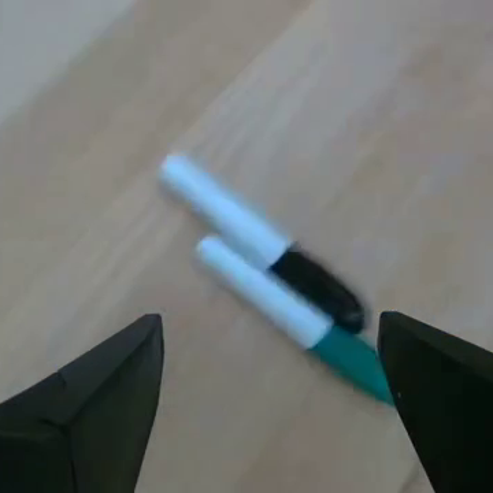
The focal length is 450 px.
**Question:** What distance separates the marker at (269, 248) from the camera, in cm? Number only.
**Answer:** 15.6

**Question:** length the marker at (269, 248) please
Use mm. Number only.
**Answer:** 91

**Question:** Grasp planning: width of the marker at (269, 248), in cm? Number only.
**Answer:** 1.4

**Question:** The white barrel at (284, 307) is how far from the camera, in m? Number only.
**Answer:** 0.153

